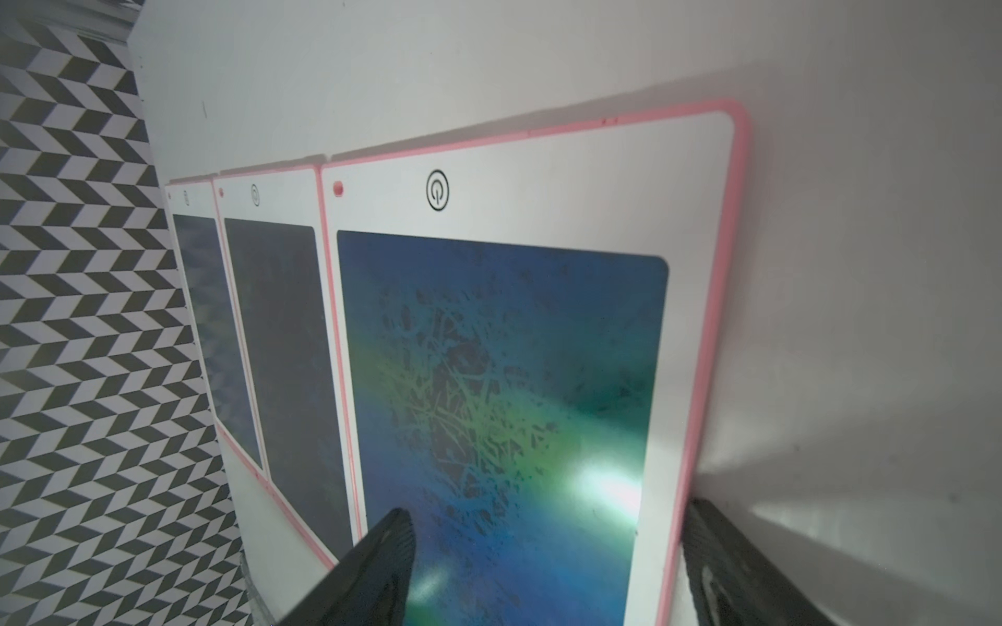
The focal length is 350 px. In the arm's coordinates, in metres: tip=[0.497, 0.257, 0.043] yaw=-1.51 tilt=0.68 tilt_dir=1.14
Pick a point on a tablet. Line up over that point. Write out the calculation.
Tablet: pixel (530, 257)
Spot straight below the gripper: (557, 476)
Error right in the picture ≈ -0.009 m
Error up in the picture ≈ 0.066 m
Picture right, in the arm's axes = (cos(yaw), sin(yaw)) = (cos(-1.51), sin(-1.51)) = (0.061, -0.998)
Picture up, in the arm's axes = (-sin(yaw), cos(yaw)) = (0.998, 0.061)
Move = error right × picture right + error up × picture up = -0.009 × (0.061, -0.998) + 0.066 × (0.998, 0.061) = (0.065, 0.013) m
New position = tip + move = (0.497, 0.257) + (0.065, 0.013) = (0.562, 0.270) m
Distance to move = √(0.065² + 0.013²) = 0.066 m
Already lined up (within 0.02 m)? 0.066 ≥ 0.02, so no
